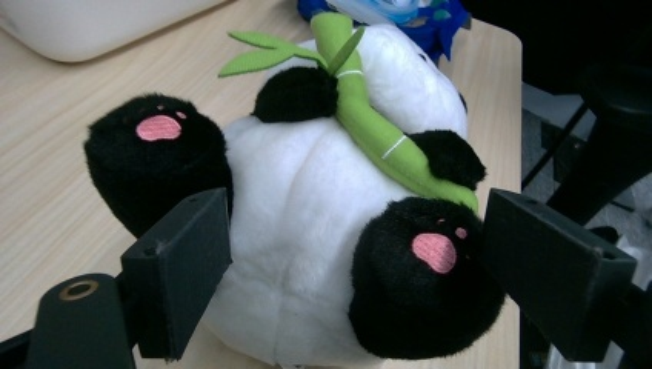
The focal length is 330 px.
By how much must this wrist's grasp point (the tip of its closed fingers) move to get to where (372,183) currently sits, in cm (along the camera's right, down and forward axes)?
(0.7, -0.7, 0.6)

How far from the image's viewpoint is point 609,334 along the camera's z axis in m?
0.062

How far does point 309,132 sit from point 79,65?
0.910ft

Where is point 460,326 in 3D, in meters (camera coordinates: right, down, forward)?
(0.034, 0.036, 0.082)

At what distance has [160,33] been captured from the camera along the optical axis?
332 mm

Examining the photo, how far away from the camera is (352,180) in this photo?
0.117 m

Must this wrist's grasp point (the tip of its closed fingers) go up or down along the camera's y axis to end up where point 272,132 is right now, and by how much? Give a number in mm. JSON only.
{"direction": "up", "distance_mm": 26}

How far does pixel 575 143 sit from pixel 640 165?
124.1cm

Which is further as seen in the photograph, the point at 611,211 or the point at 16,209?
the point at 611,211

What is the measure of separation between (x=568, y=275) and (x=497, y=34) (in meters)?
0.488

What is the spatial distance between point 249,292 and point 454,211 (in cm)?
7.0

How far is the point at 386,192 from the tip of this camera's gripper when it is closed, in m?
0.013

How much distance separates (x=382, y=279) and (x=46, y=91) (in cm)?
31.9

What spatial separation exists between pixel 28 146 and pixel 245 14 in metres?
0.249

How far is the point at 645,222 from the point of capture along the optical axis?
3.966 feet

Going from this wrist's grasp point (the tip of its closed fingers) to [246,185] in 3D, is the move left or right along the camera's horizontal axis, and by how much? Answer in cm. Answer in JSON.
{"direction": "left", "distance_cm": 3.7}

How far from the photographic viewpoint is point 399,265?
82 mm

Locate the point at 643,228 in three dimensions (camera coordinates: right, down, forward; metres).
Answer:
(1.146, 0.160, 1.188)

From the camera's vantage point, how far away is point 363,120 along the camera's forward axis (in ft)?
0.405

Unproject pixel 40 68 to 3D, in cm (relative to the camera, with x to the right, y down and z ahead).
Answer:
(-24.0, -9.8, 28.0)

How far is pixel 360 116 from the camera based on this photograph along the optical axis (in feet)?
0.408

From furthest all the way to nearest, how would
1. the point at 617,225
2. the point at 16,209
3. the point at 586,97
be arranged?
the point at 617,225
the point at 586,97
the point at 16,209

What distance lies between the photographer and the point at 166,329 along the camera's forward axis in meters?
0.063

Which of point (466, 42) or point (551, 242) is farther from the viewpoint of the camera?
point (466, 42)

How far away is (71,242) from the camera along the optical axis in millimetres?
204

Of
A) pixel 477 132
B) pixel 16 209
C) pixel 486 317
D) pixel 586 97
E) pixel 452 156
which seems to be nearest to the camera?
pixel 486 317
